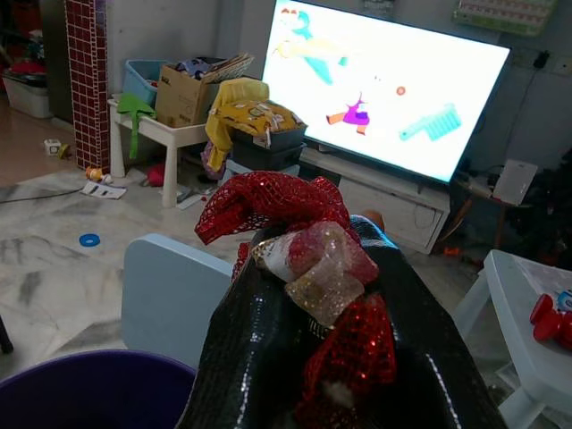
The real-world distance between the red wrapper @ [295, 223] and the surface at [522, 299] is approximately 99.3 cm.
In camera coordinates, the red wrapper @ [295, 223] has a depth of 7.1 cm.
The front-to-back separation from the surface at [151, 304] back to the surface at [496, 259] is 50.7 cm.
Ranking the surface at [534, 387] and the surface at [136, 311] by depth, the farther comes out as the surface at [534, 387].
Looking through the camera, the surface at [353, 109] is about 192.2 cm away.
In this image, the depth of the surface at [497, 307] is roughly 86.8 cm.
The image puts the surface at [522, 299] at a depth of 85.7 cm.
